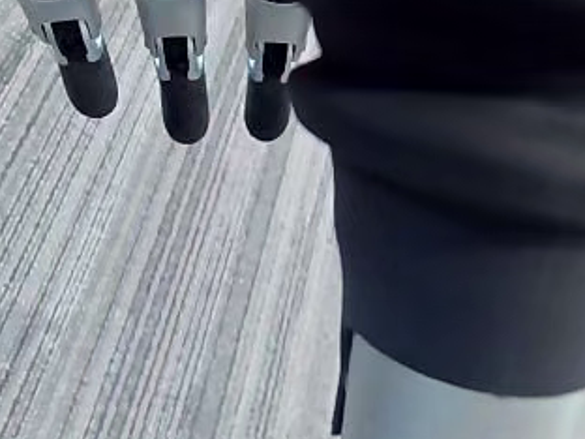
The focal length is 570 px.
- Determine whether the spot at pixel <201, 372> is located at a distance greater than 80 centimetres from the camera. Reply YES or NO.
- NO
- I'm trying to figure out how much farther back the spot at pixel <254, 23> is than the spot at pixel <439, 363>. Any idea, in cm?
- 6.2 centimetres
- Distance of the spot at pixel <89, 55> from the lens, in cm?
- 14.8 centimetres
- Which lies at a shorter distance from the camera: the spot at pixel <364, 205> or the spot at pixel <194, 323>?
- the spot at pixel <364, 205>
